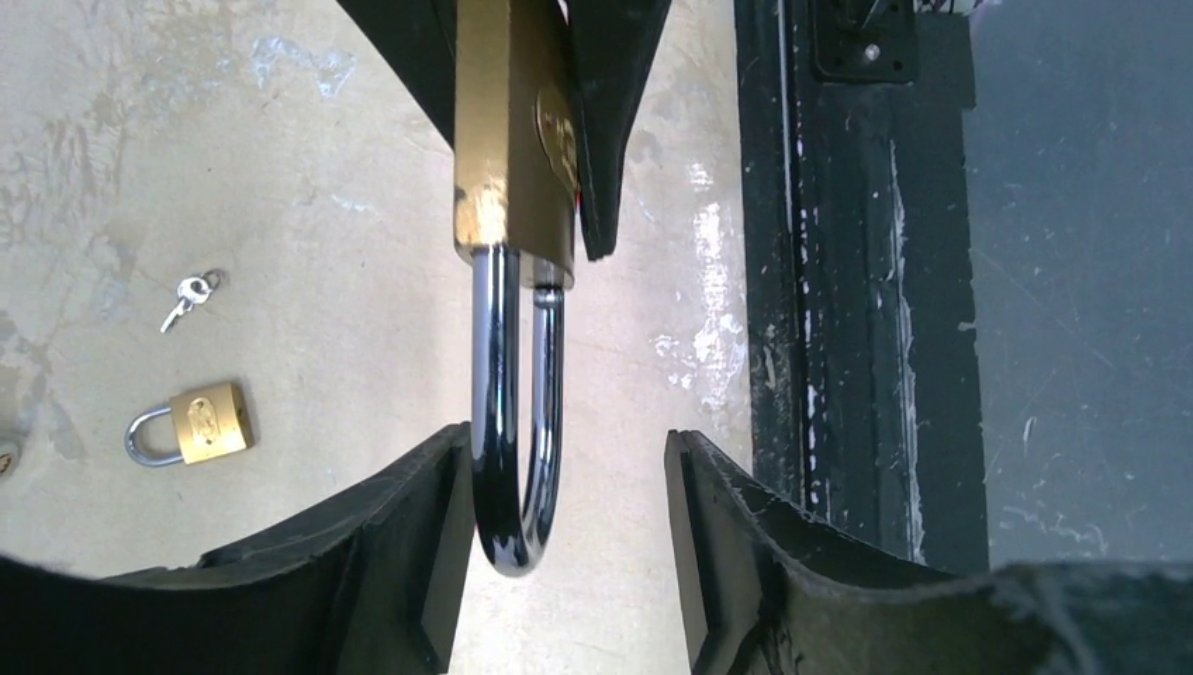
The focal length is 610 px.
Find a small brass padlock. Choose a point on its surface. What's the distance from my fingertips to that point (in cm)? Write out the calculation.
Where the fingertips would meet: pixel (574, 440), depth ~ 14.8 cm
Small brass padlock: pixel (208, 415), depth ~ 31.3 cm
Forward = object depth - fingertip depth = 31.3 - 14.8 = 16.5 cm
Right of the fingertips ~ -19.9 cm
Down from the fingertips ~ 1.5 cm
Total distance = sqrt(forward**2 + right**2 + down**2) = sqrt(16.5**2 + (-19.9)**2 + 1.5**2) = 25.9 cm
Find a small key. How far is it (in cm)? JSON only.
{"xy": [196, 288], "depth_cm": 32.9}
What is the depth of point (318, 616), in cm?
6.7
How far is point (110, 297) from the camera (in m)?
0.324
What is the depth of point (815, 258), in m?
0.376
